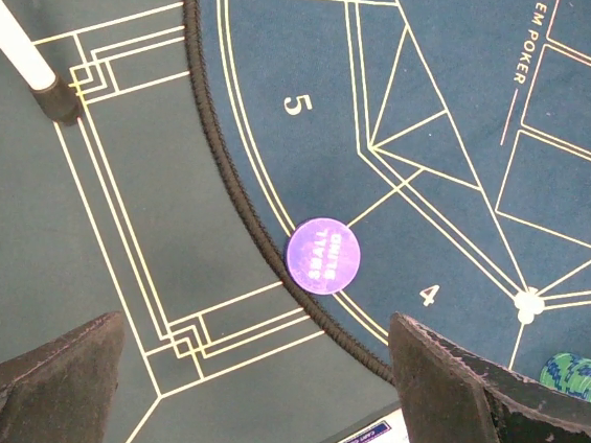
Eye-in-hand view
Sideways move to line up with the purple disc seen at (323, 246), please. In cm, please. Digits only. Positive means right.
3.5

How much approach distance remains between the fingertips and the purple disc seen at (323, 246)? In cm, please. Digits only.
10.6

